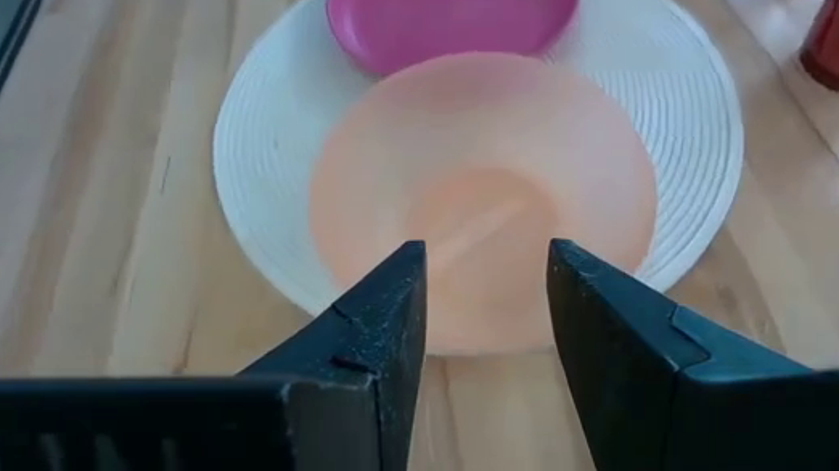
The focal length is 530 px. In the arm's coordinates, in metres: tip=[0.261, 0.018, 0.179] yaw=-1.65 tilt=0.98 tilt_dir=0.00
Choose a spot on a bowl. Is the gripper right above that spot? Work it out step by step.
Bowl: pixel (484, 270)
Going straight down, the gripper lands at: (510, 434)
Offset right in the image ~ -0.011 m
Offset up in the image ~ 0.087 m
Image right, in the arm's axes = (cos(yaw), sin(yaw)) = (cos(-1.65), sin(-1.65)) = (-0.079, -0.997)
Image up, in the arm's axes = (-sin(yaw), cos(yaw)) = (0.997, -0.079)
Move = offset right * image right + offset up * image up = -0.011 * (-0.079, -0.997) + 0.087 * (0.997, -0.079) = (0.088, 0.004) m
Goal = tip + move = (0.261, 0.018) + (0.088, 0.004) = (0.349, 0.022) m
Distance to move = sqrt(0.088**2 + 0.004**2) = 0.088 m
Lined up (within 0.02 m)? 0.088 >= 0.02, so no
